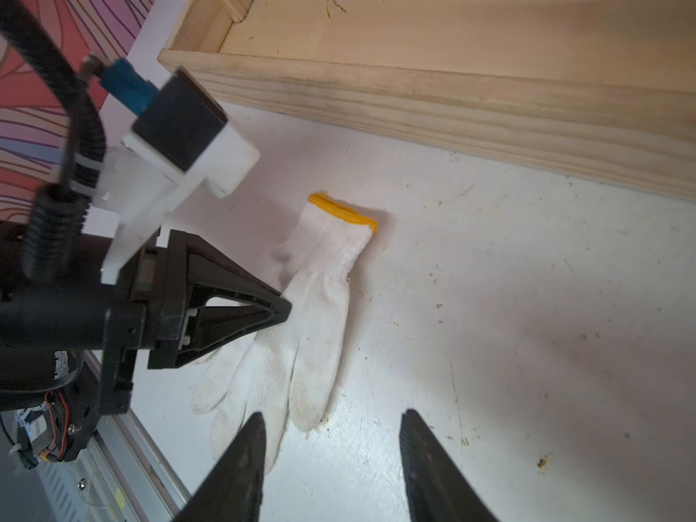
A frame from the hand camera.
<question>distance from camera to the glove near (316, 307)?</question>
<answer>It's roughly 22.1 cm from the lens.</answer>
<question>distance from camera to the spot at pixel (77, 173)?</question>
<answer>It's roughly 10.8 cm from the lens.</answer>
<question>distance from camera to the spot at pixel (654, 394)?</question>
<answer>It's roughly 15.1 cm from the lens.</answer>
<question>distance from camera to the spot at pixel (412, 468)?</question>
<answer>It's roughly 7.3 cm from the lens.</answer>
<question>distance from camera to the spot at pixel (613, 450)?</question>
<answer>It's roughly 15.2 cm from the lens.</answer>
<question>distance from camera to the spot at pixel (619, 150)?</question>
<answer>It's roughly 15.3 cm from the lens.</answer>
